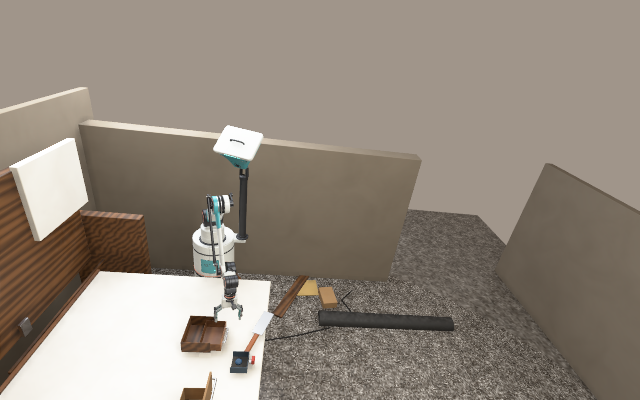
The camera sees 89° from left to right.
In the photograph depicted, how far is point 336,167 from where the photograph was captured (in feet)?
9.73

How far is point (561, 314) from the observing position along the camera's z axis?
10.135 feet

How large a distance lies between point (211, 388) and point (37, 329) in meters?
1.78

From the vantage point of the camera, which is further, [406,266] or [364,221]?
[406,266]

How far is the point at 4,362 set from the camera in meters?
2.12

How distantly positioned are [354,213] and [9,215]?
245.7cm

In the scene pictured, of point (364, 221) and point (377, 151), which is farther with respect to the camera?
point (364, 221)

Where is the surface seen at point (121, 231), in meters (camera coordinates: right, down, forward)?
(-1.406, 0.223, 2.320)

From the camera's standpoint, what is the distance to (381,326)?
119.90 inches

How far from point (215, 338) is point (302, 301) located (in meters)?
1.40

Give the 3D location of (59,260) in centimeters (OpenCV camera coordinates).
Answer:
(-163.6, 38.0, 205.7)

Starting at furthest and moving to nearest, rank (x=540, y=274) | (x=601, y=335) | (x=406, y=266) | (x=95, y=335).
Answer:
(x=406, y=266), (x=540, y=274), (x=601, y=335), (x=95, y=335)

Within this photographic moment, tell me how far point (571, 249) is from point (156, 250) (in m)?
3.98

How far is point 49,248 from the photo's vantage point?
77.07 inches

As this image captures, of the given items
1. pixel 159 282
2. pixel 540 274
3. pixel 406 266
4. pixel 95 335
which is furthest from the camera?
pixel 406 266

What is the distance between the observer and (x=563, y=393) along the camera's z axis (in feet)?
8.85

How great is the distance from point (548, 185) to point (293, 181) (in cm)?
262.2

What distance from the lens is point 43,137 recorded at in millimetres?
2292

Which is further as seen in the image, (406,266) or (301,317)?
(406,266)

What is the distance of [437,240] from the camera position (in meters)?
4.57

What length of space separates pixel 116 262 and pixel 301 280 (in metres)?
1.71

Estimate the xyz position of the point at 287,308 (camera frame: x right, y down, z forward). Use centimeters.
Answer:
(-30.7, 102.5, 309.4)

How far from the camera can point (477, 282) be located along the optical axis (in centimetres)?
385.0
